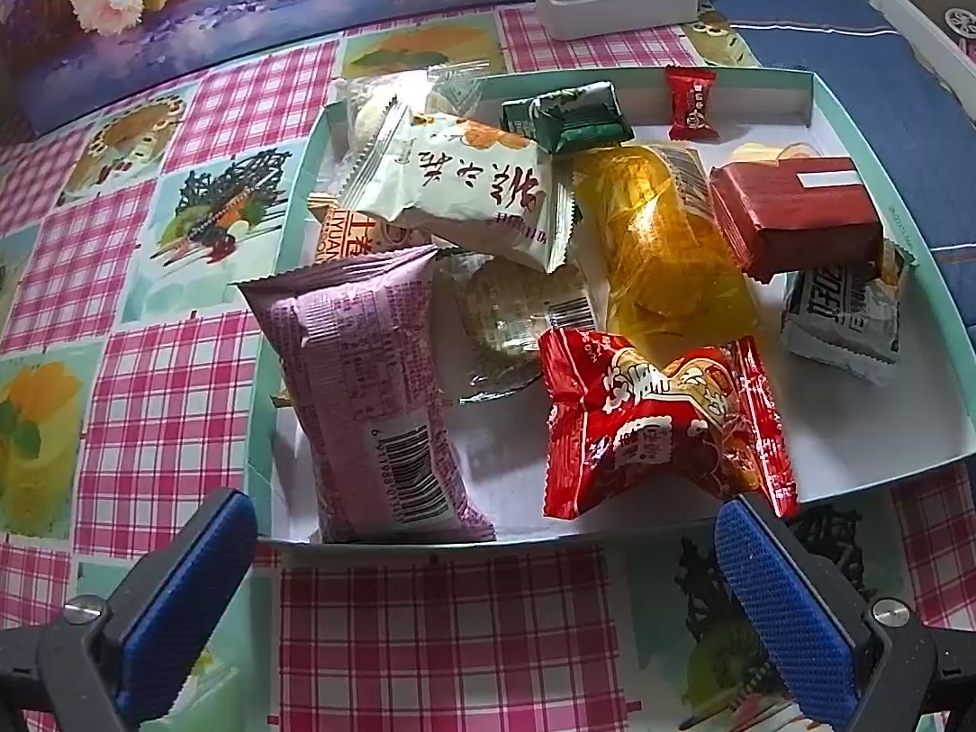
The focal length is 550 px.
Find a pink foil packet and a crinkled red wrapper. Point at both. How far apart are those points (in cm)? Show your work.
Pink foil packet: pixel (348, 327), depth ≈ 15.7 cm
Crinkled red wrapper: pixel (629, 420), depth ≈ 15.2 cm
Offset in the image plane ≈ 8.5 cm
Depth offset = 15.7 - 15.2 = 0.5 cm
Distance = sqrt(offset in the image plane^2 + depth offset^2) = sqrt(8.5^2 + 0.5^2) = 8.5 cm
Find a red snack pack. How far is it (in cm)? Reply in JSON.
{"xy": [789, 213], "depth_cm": 17.7}
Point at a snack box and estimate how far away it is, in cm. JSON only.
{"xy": [854, 437], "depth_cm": 18.6}
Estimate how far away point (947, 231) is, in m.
0.23
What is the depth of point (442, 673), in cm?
16.6
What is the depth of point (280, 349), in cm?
16.1
